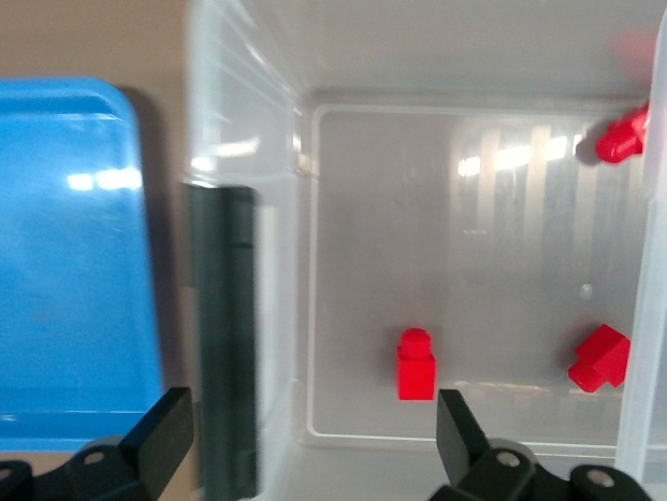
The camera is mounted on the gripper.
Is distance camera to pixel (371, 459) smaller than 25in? Yes.
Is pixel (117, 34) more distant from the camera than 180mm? Yes.
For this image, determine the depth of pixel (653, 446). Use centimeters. Depth: 23.1cm.
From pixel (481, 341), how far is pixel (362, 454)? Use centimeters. Straight line: 16.2cm.
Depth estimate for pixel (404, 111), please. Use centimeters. About 35.1cm from the camera.
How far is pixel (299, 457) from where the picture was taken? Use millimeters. It's about 413mm away.
